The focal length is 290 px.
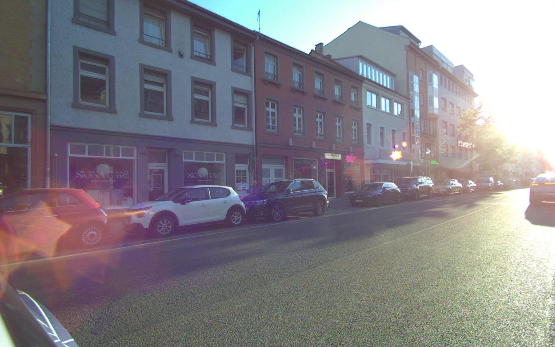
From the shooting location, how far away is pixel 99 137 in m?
11.1

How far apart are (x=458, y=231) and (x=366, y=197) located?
29.8 feet

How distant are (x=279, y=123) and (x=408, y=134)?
19.3 m

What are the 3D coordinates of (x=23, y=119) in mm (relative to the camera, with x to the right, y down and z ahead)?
(-10294, -2131, 11896)

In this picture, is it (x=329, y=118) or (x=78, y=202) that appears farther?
(x=329, y=118)

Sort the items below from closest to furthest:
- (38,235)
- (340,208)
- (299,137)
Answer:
(38,235), (340,208), (299,137)

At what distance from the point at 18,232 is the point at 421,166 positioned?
106ft

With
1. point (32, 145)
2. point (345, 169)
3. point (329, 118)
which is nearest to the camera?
point (32, 145)

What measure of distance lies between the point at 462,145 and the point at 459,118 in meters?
10.1

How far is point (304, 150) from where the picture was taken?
63.1 feet

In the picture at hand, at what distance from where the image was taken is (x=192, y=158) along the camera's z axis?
1381 cm

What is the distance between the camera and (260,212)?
35.4 feet

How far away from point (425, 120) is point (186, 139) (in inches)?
1209

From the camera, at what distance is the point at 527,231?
25.7 feet

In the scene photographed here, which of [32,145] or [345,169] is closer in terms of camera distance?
[32,145]

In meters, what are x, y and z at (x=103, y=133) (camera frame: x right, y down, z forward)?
(-6.56, -1.47, 11.17)

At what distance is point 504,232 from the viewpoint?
7781 millimetres

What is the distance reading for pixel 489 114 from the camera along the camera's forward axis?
110 feet

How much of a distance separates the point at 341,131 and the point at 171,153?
45.8ft

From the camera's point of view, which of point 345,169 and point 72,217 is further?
point 345,169

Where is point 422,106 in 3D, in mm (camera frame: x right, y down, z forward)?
(17584, -7527, 34049)

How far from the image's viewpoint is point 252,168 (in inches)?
515

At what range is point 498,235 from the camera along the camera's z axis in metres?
7.38
